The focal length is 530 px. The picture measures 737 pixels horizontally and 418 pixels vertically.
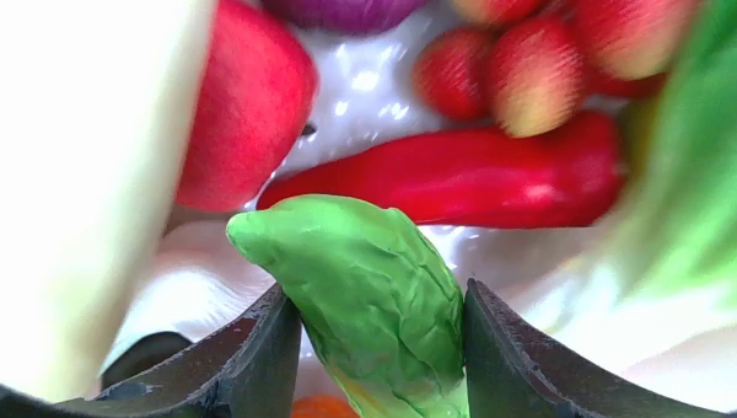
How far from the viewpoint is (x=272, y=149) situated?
0.175 meters

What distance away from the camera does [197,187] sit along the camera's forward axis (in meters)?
0.177

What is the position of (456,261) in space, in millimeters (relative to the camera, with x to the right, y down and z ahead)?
(40, 24, 242)

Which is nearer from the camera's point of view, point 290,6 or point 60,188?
point 60,188

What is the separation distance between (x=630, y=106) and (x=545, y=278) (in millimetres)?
69

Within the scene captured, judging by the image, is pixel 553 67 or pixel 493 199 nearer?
pixel 553 67

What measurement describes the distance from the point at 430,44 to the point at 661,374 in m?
0.193

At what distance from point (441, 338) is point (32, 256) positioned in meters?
0.091

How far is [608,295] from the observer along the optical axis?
0.534ft

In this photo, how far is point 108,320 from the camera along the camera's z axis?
122 mm

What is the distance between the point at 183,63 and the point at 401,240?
0.059 meters

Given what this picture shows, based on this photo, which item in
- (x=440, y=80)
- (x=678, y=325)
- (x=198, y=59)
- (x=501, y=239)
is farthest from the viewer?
(x=501, y=239)

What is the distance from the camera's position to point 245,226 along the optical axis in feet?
0.351

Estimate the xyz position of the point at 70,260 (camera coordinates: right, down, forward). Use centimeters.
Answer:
(-6.1, 1.1, 11.1)

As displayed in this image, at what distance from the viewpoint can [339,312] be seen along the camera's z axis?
0.118 m

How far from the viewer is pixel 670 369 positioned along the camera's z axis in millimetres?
251

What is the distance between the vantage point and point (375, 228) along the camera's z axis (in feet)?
0.370

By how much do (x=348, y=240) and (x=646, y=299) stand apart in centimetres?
9.8

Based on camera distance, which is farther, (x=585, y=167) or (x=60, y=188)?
(x=585, y=167)

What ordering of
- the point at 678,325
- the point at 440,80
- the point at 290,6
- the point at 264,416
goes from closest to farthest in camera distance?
the point at 264,416 → the point at 678,325 → the point at 290,6 → the point at 440,80

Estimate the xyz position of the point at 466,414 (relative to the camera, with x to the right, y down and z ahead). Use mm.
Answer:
(27, 57, 143)

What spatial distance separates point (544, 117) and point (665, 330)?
3.03 inches

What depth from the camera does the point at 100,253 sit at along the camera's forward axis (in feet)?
0.373
